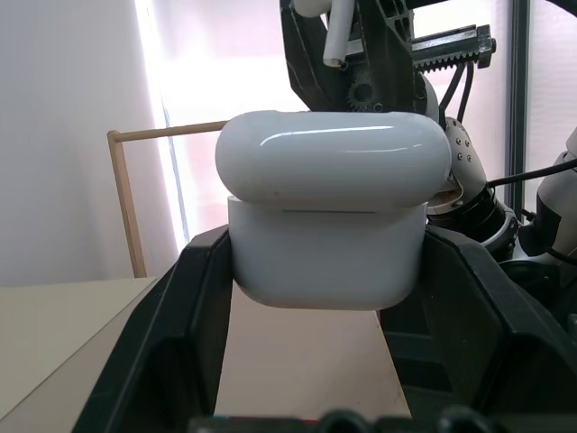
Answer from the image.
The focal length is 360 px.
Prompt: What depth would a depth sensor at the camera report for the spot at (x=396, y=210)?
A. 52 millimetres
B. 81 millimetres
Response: B.

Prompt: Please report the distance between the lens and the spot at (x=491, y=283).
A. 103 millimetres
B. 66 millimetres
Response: B.

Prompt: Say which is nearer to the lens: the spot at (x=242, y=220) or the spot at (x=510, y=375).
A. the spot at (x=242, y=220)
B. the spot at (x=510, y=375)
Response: B.

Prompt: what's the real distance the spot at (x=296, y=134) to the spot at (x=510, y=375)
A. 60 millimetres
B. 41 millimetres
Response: A.

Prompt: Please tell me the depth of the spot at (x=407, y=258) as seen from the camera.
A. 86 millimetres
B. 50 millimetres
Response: A.

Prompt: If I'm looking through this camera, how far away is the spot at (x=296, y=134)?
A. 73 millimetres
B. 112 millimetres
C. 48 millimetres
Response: A.

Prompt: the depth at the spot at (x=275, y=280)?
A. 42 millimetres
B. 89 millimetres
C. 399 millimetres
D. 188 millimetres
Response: B.

